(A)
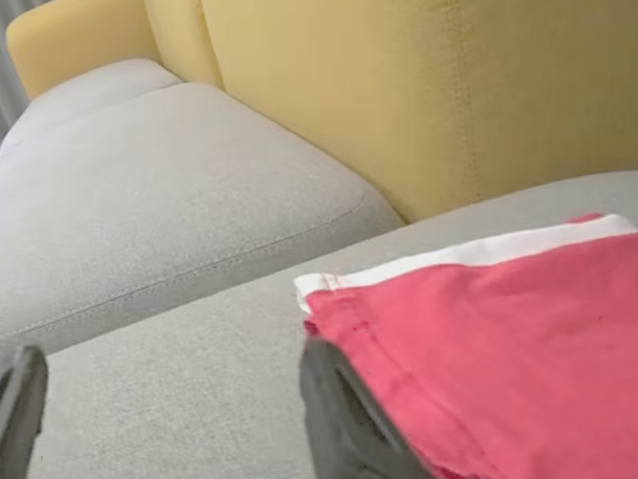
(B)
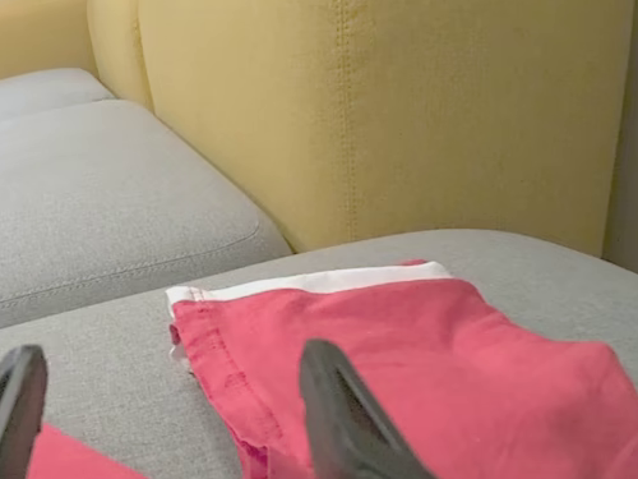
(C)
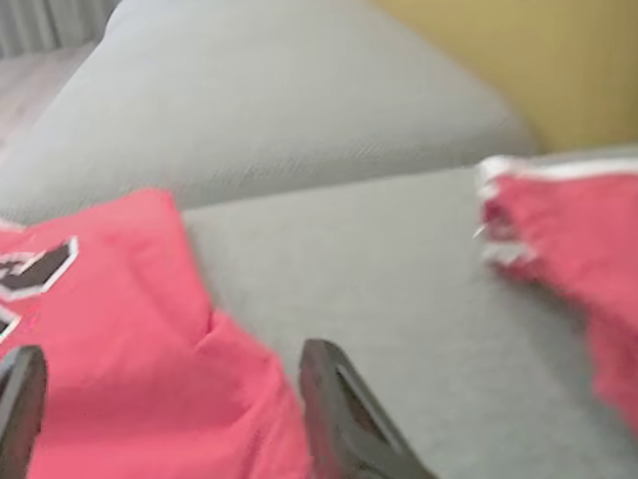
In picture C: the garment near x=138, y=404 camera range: 214 mm
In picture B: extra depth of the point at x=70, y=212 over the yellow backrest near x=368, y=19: 96 mm
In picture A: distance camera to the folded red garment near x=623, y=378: 209 mm
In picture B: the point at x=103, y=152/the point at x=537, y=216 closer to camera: the point at x=537, y=216
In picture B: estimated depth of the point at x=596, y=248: 745 mm
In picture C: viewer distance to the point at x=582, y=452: 217 mm
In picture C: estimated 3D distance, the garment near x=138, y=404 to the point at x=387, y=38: 758 mm
